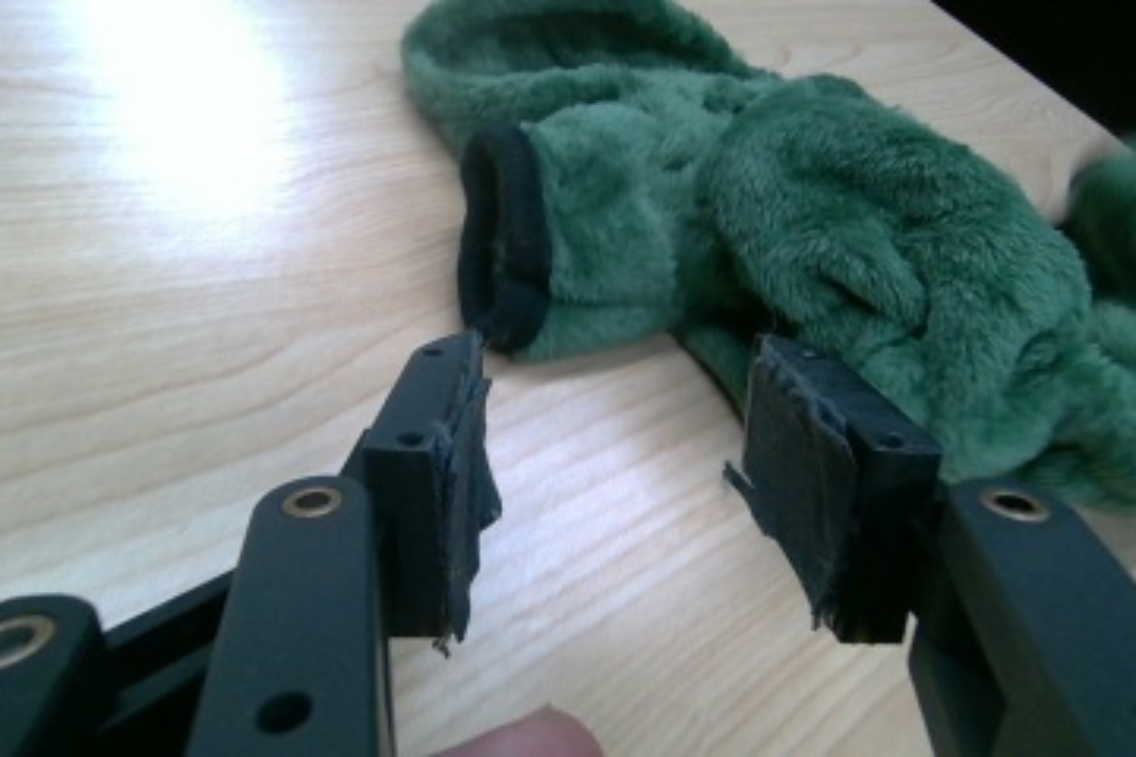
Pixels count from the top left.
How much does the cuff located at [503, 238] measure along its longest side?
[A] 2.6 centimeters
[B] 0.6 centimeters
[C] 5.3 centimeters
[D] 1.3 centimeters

[C] 5.3 centimeters

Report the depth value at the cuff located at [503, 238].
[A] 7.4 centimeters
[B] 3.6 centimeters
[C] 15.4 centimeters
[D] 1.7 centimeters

[C] 15.4 centimeters

